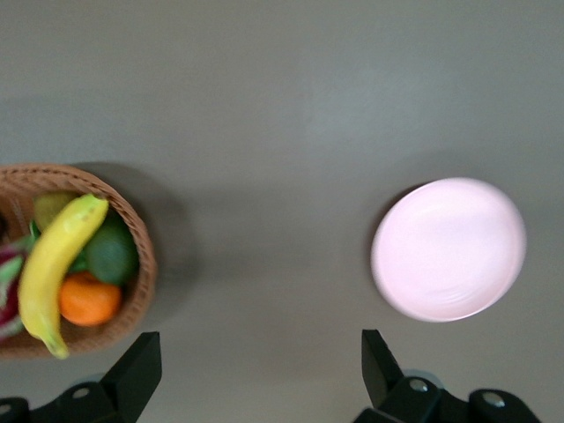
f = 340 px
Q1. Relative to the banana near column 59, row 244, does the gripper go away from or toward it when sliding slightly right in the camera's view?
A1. away from

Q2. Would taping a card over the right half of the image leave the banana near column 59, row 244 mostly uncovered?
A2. yes

